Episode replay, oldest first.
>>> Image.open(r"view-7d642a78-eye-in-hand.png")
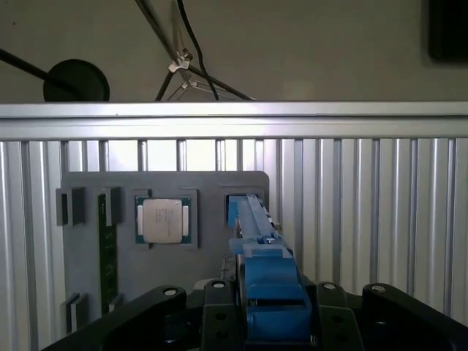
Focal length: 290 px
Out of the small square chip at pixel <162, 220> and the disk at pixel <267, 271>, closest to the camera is the disk.
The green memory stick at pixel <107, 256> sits 11 inches from the camera.
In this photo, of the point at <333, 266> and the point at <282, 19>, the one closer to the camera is the point at <333, 266>.
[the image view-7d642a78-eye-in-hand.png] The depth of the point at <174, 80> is 42 inches.
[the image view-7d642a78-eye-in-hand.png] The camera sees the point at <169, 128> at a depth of 12 inches.
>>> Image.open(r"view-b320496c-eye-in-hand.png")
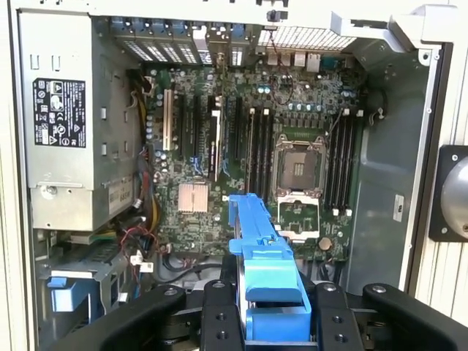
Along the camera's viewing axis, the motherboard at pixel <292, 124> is 17 inches out.
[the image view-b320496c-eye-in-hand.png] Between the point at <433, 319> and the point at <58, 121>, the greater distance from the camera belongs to the point at <58, 121>.
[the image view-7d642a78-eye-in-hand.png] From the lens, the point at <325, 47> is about 44 inches away.
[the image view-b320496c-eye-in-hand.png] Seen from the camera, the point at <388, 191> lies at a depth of 14 inches.
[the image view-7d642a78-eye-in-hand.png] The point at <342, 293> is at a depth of 4 inches.
